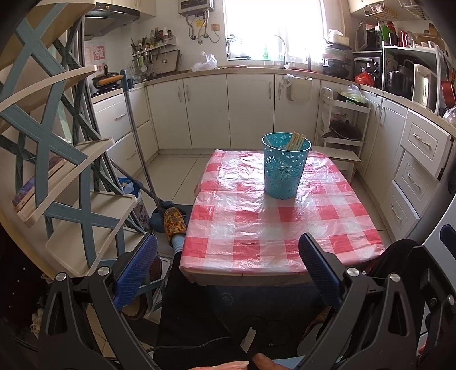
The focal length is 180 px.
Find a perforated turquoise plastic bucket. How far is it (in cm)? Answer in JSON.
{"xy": [286, 165], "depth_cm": 41.1}
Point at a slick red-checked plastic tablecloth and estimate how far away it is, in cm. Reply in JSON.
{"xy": [256, 225], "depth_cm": 41.3}
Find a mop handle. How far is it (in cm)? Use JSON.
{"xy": [137, 143], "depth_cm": 60.3}
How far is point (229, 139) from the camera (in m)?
1.516
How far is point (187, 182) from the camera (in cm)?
133.0
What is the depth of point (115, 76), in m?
0.411
